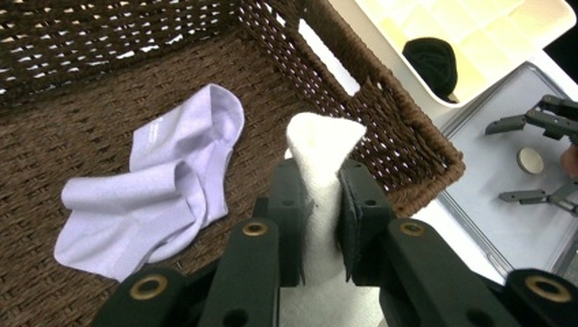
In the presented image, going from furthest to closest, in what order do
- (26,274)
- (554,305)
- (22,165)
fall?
(22,165)
(26,274)
(554,305)

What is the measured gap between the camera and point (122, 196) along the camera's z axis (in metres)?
0.218

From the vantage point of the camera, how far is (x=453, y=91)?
1.051 ft

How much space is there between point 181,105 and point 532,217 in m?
0.410

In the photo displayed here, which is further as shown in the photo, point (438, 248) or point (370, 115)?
point (370, 115)

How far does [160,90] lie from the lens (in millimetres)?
286

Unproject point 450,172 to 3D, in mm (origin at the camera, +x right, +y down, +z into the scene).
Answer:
(105, 6, 193)

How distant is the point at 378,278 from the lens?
0.082 m

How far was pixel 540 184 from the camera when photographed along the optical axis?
0.369m

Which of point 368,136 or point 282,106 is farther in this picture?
point 282,106

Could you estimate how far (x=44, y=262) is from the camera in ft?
0.726

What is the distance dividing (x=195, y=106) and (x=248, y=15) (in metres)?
0.126

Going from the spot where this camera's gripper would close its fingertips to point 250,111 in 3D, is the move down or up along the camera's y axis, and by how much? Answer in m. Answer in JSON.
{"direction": "up", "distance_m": 0.061}

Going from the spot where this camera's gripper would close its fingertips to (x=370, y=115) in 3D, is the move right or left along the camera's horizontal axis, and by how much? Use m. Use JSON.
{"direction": "right", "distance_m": 0.056}

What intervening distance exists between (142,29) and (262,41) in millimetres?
115

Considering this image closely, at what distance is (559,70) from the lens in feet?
1.484

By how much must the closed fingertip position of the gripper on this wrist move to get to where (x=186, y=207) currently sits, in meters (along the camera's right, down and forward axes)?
(-0.094, 0.029, 0.126)

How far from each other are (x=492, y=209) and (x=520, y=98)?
0.605ft

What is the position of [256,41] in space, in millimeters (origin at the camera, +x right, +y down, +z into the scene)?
(-36, -133, 321)

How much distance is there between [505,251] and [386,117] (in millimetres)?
231

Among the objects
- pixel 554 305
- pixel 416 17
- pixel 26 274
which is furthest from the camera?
pixel 416 17

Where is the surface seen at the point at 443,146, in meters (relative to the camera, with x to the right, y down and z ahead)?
(0.104, -0.011, 0.198)

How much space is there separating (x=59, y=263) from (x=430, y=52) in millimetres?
374

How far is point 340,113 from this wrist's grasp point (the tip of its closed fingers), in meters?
0.175

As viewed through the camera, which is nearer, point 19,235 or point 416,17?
point 19,235

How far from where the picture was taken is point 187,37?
307mm

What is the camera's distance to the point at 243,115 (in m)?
0.275
